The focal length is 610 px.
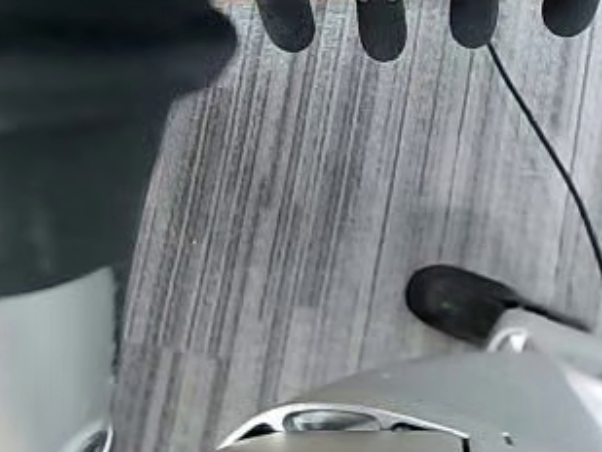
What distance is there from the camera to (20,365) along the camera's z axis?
77mm

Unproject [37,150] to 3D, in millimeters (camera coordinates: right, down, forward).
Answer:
(-26, -8, 64)

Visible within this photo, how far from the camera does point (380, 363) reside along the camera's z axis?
619 mm

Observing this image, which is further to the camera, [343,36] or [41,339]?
[343,36]

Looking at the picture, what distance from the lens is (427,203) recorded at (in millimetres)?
610

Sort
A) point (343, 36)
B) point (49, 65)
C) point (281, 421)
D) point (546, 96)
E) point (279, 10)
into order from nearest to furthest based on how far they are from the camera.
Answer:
point (49, 65) → point (281, 421) → point (279, 10) → point (546, 96) → point (343, 36)

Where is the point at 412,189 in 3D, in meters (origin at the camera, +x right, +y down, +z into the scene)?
(0.112, -0.037, 0.614)

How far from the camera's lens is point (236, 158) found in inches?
25.92

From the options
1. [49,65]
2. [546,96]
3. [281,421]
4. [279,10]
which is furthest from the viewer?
[546,96]

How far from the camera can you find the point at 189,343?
66.7 centimetres

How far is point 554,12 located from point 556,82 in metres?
0.473

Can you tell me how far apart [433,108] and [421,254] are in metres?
0.149

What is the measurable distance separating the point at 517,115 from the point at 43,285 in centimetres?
58.3

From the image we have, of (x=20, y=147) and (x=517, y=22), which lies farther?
(x=517, y=22)

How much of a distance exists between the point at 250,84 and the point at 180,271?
212mm

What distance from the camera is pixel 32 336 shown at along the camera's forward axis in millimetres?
76

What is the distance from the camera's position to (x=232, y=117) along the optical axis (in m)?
0.660

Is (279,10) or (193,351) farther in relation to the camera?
(193,351)

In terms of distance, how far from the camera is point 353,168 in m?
0.628

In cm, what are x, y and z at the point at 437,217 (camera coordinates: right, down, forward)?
(13.7, -1.0, 60.8)

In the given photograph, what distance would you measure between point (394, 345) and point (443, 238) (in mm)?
117

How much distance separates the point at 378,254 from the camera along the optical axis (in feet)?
2.039

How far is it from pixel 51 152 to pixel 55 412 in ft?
0.123
